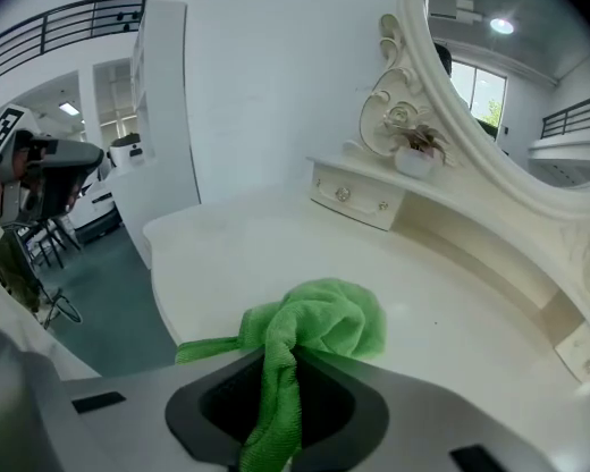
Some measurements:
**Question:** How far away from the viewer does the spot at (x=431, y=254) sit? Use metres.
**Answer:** Around 0.236m

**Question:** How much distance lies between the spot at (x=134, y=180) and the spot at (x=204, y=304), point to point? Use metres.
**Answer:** Around 1.278m

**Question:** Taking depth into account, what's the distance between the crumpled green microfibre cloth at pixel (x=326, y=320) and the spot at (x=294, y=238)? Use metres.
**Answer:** Around 0.148m

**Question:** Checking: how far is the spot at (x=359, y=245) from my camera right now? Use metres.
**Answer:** Around 0.238m

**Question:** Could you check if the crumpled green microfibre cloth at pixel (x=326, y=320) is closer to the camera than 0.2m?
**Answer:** Yep

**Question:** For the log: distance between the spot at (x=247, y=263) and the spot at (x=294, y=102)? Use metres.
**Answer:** Around 0.510m

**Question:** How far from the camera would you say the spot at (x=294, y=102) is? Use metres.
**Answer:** Around 0.455m

